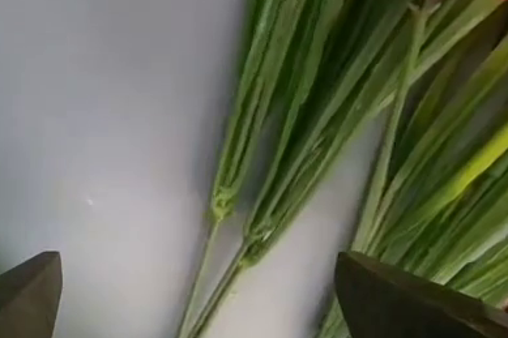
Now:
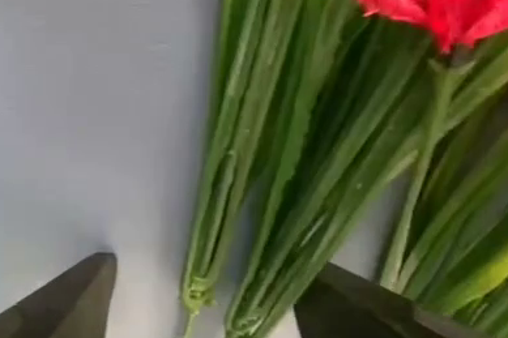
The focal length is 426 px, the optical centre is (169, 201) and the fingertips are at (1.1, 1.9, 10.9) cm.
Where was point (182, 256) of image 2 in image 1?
[211, 171]
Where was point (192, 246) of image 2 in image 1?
[221, 161]
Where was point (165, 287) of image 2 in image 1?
[194, 200]
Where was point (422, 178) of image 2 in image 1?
[401, 109]
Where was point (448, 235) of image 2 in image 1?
[428, 157]
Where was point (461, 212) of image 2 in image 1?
[439, 137]
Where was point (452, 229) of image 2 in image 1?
[432, 151]
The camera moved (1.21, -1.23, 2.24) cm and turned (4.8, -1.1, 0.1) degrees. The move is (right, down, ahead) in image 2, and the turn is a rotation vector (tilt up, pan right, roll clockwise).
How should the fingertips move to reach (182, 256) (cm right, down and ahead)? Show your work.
Same point in image 1: (211, 171)
Lens distortion: small
Without the rotation = (211, 171) rotated by (-4.8, 1.1, -0.1) degrees = (219, 207)
Parallax in y = 207 − 256 = -49 px
Pixels from centre = 207 − 201 = 6 px
Depth = (focal length × move down − pixels from centre × move ahead) ÷ parallax = (426 × (-1.23) − 6 × 2.24) ÷ (-49) = (-523.98 − 13.44) ÷ (-49) = -537.42 ÷ (-49) = 11.0 cm
Right of the camera = (x − centre x) × depth ÷ focal length = (182 − 169) × 11.0 ÷ 426 = 0.3 cm
Down from the camera = (y − centre y) × depth ÷ focal length = (256 − 201) × 11.0 ÷ 426 = 1.4 cm
Offset = (right, down, depth) − fingertips = (0.3, 1.4, 11.0) − (1.1, 1.9, 10.9) = (-0.8, -0.5, 0.1) cm
Would closing now pinch that exact spot? yes
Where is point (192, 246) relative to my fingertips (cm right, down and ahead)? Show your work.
Same point in image 1: (221, 161)
Lens distortion: small
Without the rotation = (221, 161) rotated by (-4.8, 1.1, -0.1) degrees = (229, 197)
Parallax in y = 197 − 246 = -49 px
Pixels from centre = 197 − 201 = -4 px
Depth = (focal length × move down − pixels from centre × move ahead) ÷ parallax = (426 × (-1.23) − (-4) × 2.24) ÷ (-49) = (-523.98 − (-8.96)) ÷ (-49) = -515.02 ÷ (-49) = 10.5 cm
Right of the camera = (x − centre x) × depth ÷ focal length = (192 − 169) × 10.5 ÷ 426 = 0.6 cm
Down from the camera = (y − centre y) × depth ÷ focal length = (246 − 201) × 10.5 ÷ 426 = 1.1 cm
Offset = (right, down, depth) − fingertips = (0.6, 1.1, 10.5) − (1.1, 1.9, 10.9) = (-0.5, -0.8, -0.4) cm
Would closing now pinch that exact spot? yes
